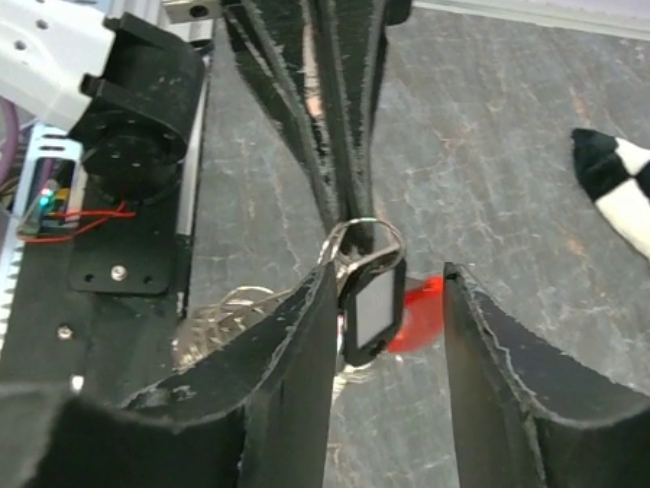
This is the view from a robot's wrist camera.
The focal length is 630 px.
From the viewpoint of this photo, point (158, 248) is 19.1in away.
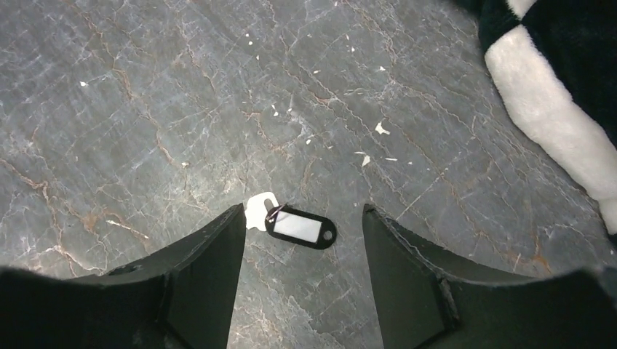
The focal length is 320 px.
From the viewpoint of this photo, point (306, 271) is 8.2in away.
